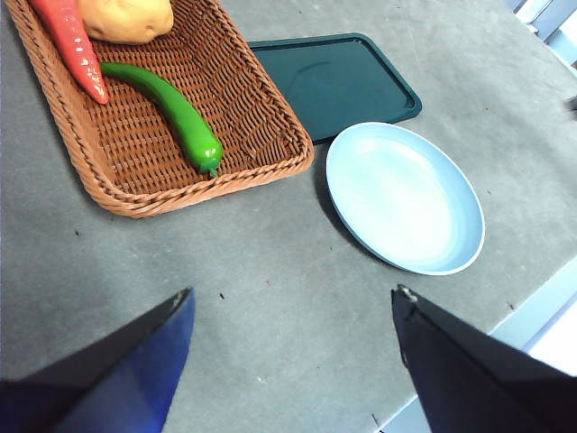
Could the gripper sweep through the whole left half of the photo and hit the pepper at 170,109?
yes
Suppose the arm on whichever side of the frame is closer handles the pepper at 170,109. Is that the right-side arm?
no
